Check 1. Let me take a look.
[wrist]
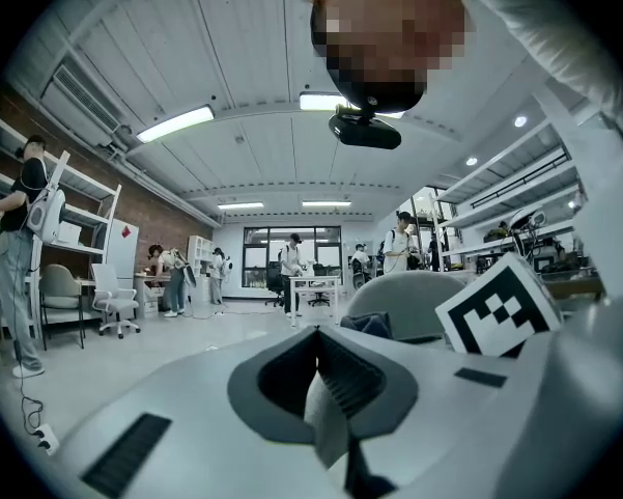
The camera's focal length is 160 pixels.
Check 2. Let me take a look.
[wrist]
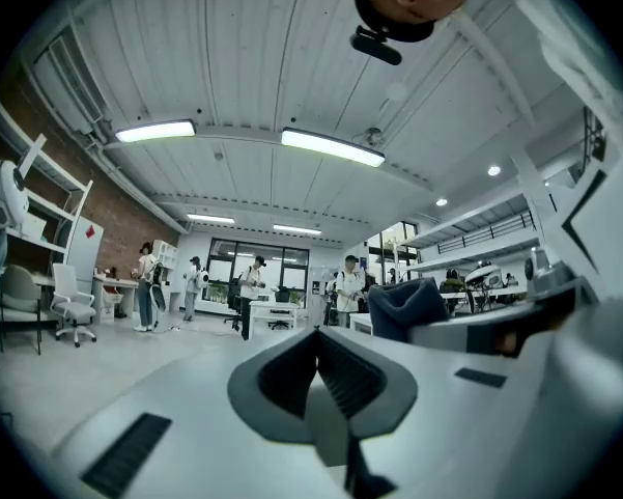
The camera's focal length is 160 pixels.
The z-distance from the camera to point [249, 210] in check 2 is 3.40 m.
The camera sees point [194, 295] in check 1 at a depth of 3.50 m.
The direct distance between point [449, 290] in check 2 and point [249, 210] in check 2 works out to 3.98 m.
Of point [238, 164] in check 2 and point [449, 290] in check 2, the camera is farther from point [238, 164] in check 2.
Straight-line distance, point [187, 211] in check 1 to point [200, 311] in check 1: 2.66 m.
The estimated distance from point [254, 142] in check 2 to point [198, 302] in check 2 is 4.87 m.
